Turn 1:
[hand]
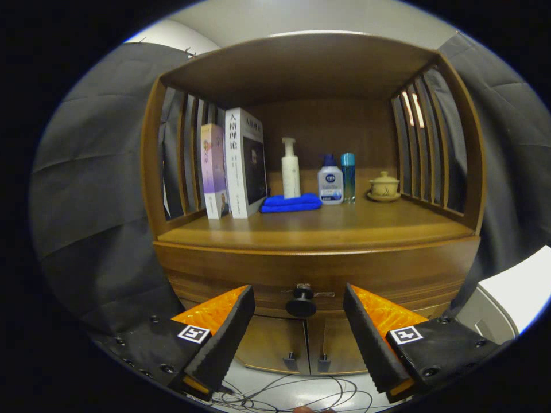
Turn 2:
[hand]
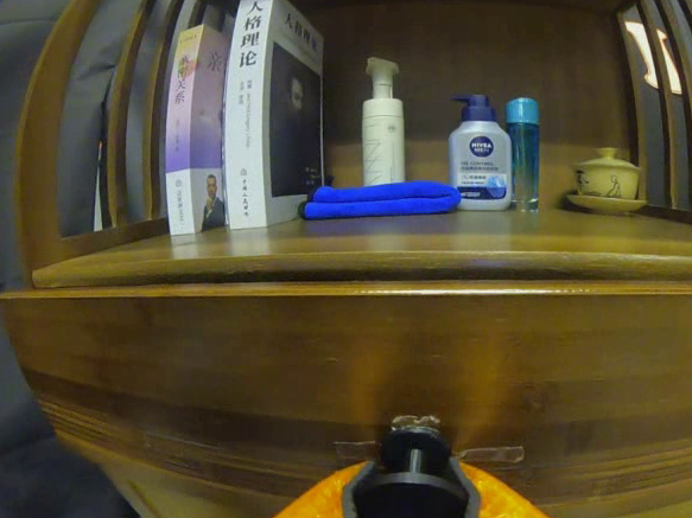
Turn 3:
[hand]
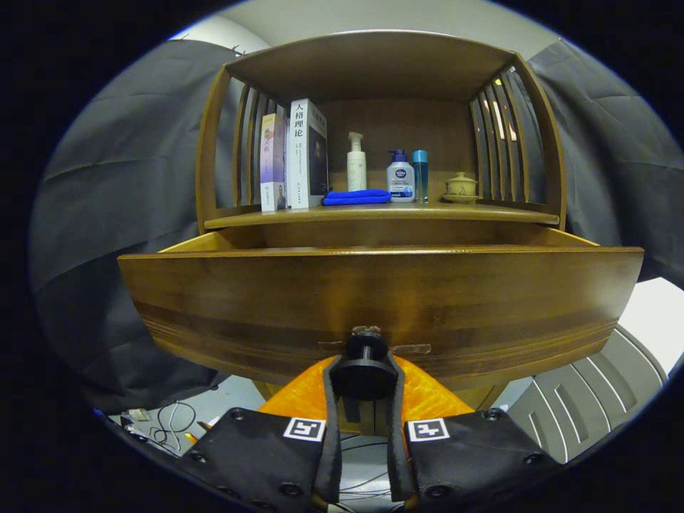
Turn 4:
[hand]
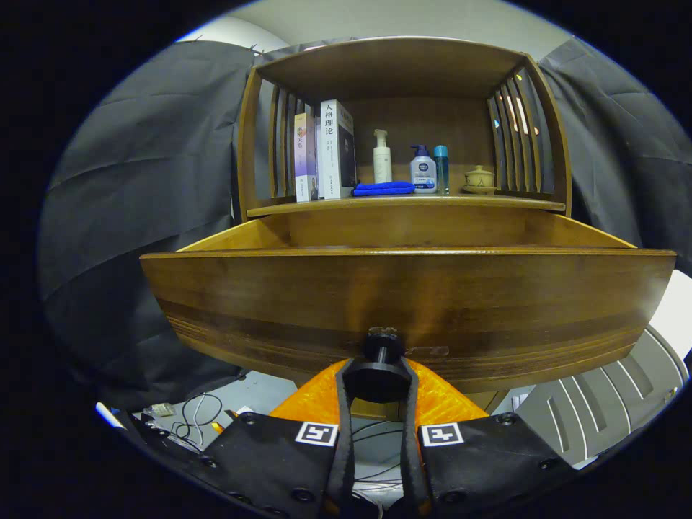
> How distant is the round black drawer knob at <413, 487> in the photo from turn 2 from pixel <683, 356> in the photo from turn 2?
0.118 m
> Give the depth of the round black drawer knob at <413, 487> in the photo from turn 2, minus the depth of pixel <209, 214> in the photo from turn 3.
-0.225 m
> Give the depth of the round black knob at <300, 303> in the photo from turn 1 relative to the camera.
0.180 m
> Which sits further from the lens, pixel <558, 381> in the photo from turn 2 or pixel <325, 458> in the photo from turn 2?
pixel <325, 458> in the photo from turn 2
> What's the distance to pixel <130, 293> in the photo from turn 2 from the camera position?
0.161 m
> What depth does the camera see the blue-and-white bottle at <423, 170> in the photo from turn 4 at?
0.481 m
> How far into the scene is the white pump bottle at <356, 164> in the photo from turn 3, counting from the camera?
0.474 m
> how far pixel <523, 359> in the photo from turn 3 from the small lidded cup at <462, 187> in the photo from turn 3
0.430 m
